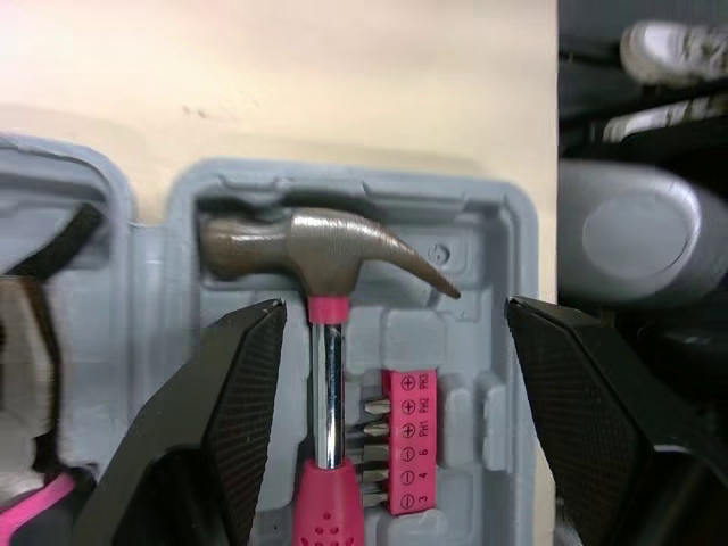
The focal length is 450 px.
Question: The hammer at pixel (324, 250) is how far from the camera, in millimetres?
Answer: It's about 133 mm away.

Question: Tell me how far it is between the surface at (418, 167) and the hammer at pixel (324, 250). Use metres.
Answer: I'd say 0.045 m.

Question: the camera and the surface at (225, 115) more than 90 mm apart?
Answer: Yes

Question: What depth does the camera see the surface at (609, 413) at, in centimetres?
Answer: It's 6.3 cm away.

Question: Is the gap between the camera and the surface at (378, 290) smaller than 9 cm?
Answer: No

